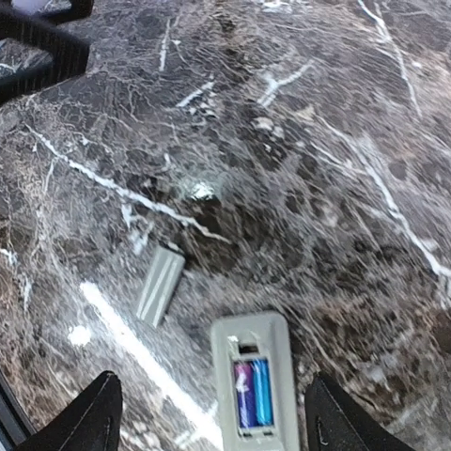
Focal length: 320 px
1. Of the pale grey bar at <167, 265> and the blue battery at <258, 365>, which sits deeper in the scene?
the pale grey bar
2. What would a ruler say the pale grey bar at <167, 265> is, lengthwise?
5.5 cm
